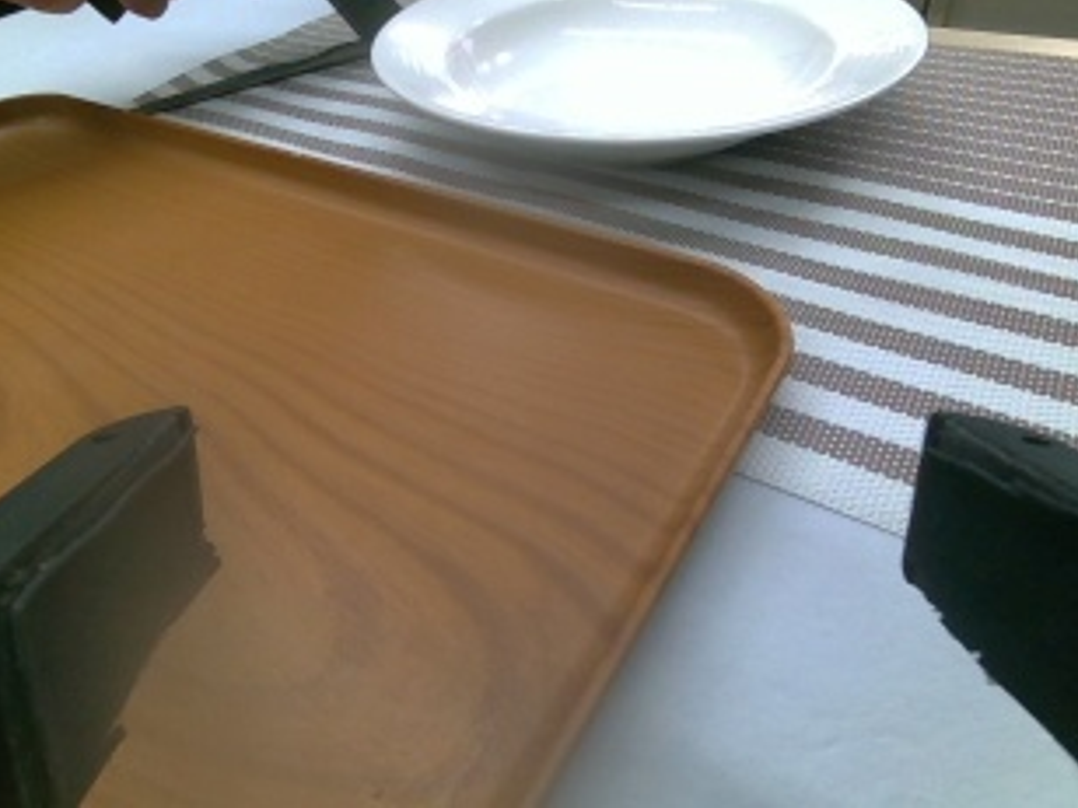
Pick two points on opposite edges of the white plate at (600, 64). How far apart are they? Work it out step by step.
Real size ≈ 19.3 cm
Edges: (376, 64), (915, 64)
Size in pixels = 915 - 376 = 539 px
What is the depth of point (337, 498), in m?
0.178
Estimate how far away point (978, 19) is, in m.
1.043
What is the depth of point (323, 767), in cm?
13.5
